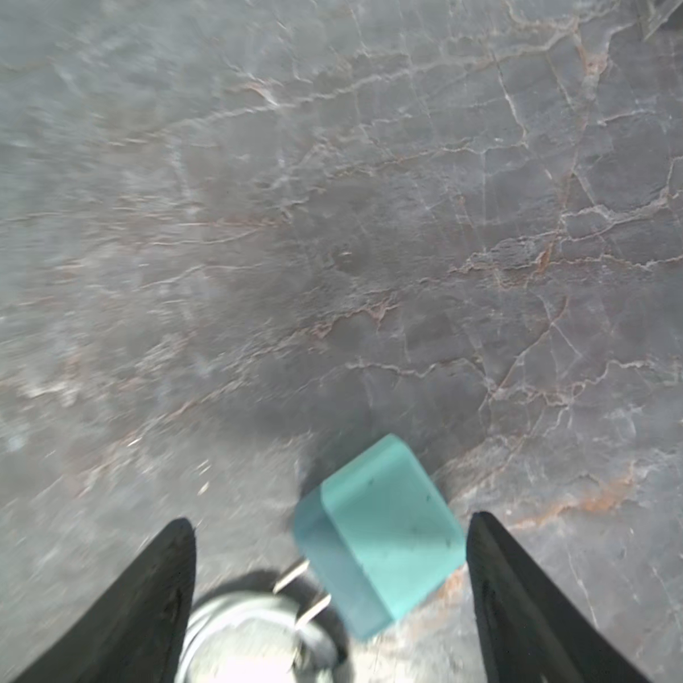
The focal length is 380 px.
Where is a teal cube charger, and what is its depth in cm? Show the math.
Location: (379, 537)
Edge pixels: (318, 578), (440, 495)
Span in pixels = √((440 − 318)² + (578 − 495)²) = 148 px
Real span ≈ 4.6 cm
Depth = focal length × real span ÷ span in pixels = 380 × 4.6 ÷ 148 = 11.8 cm
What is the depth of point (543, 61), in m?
0.161
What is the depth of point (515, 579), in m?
0.069
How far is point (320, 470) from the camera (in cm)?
14.7
